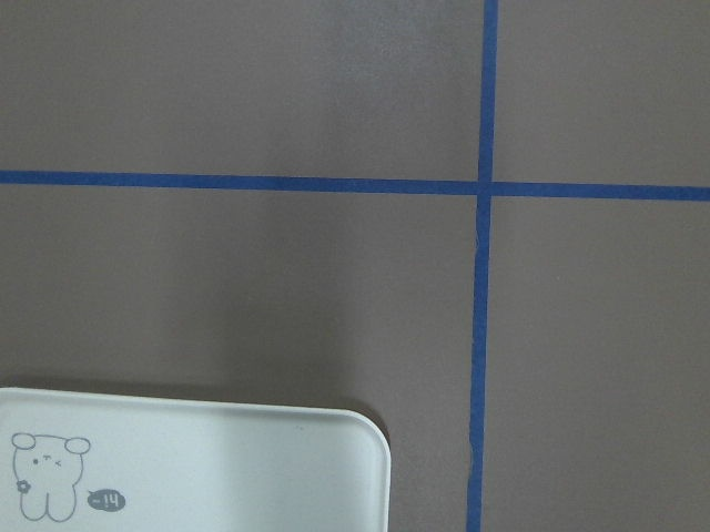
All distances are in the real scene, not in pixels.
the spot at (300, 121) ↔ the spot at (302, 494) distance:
27.1 cm
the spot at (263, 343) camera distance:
37.5 cm
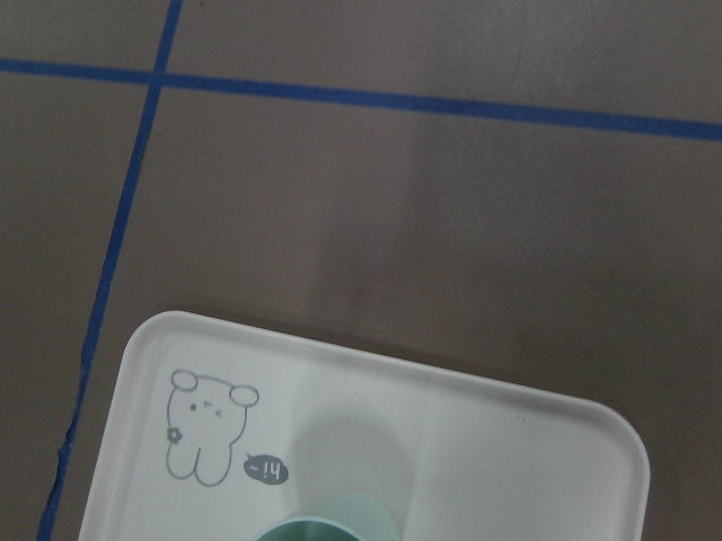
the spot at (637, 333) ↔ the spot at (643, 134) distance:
11.6 cm
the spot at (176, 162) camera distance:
35.8 cm
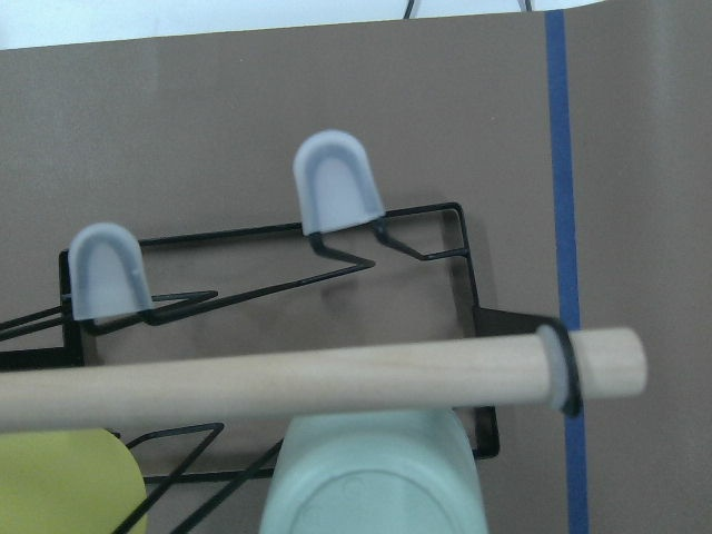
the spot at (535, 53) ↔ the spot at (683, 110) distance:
8.3 cm
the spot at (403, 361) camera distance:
10.1 cm
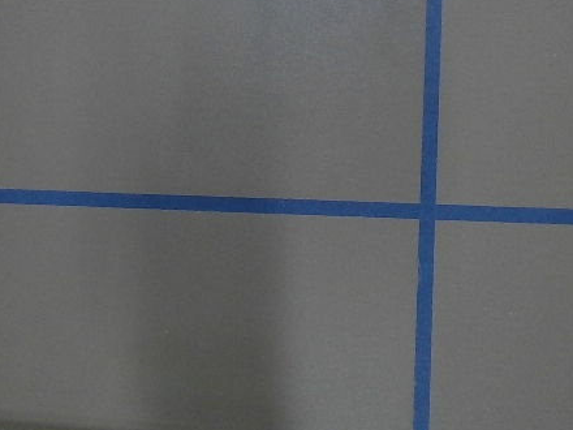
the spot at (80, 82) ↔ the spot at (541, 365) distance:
34.6 cm
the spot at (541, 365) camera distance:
38.6 cm
